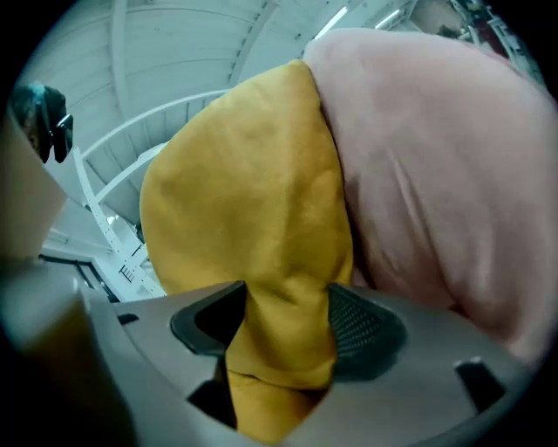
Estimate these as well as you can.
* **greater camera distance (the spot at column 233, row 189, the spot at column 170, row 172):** the spot at column 170, row 172
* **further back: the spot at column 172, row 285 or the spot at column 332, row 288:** the spot at column 172, row 285
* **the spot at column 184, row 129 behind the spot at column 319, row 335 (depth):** 3.4 centimeters
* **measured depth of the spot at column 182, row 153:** 12.5 centimeters
